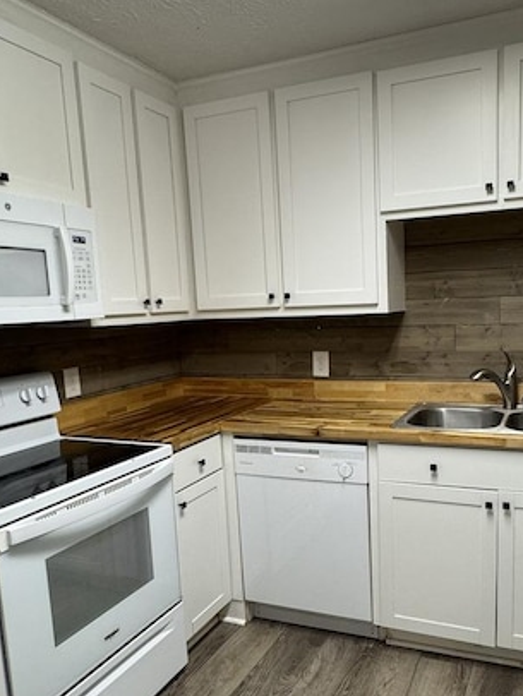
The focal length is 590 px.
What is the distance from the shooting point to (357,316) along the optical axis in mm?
2715

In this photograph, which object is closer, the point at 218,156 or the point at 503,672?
the point at 503,672

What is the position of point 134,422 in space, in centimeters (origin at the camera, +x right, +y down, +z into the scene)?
(-54, 34, 262)

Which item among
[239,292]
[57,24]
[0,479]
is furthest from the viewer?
[239,292]

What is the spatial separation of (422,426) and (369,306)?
0.58 m

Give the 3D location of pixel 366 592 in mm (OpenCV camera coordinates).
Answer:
(428, 994, 2261)

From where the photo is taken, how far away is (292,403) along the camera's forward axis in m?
2.84

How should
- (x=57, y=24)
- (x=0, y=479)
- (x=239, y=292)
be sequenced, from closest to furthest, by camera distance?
1. (x=0, y=479)
2. (x=57, y=24)
3. (x=239, y=292)

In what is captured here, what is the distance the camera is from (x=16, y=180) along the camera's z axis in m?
2.07

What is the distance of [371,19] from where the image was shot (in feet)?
7.55

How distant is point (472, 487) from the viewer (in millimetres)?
2044

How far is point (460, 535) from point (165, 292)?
5.34 ft

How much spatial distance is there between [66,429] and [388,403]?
4.66 ft

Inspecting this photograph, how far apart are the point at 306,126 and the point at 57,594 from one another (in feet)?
6.64

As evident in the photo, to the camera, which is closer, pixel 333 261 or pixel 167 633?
pixel 167 633

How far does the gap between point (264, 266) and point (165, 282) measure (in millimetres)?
450

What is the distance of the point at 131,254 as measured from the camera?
2.54 m

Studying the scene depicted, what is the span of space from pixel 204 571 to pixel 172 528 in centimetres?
35

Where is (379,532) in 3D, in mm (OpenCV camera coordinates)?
(472, 734, 2222)

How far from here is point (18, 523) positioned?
156cm

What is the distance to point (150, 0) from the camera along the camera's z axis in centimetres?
216

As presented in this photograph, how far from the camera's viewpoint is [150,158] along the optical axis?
2686 mm

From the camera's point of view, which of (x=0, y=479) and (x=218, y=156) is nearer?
(x=0, y=479)
